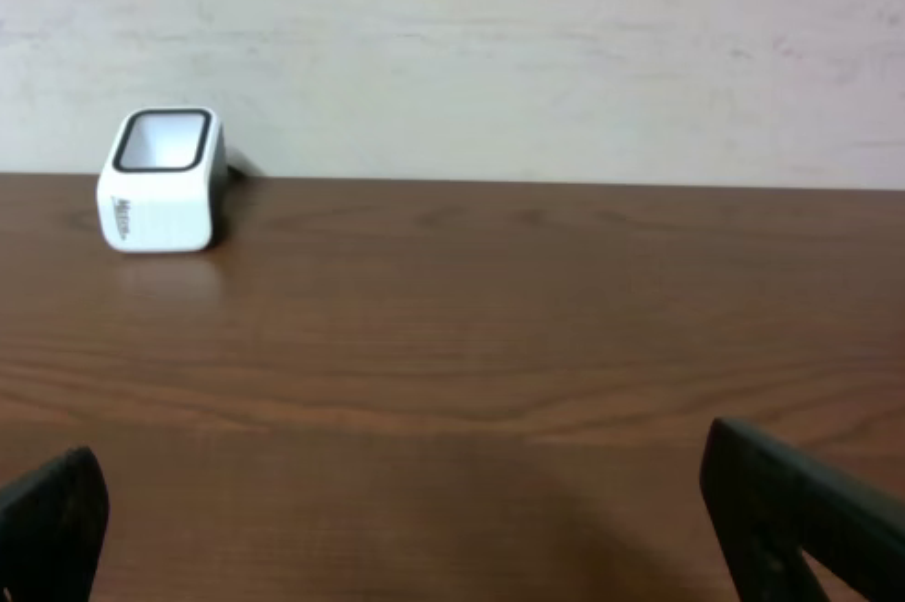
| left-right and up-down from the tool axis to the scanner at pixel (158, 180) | left by 175 mm, then down by 55 mm |
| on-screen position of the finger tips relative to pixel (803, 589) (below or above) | above |
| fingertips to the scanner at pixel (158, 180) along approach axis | 366 mm |
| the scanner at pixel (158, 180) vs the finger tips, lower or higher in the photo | higher |
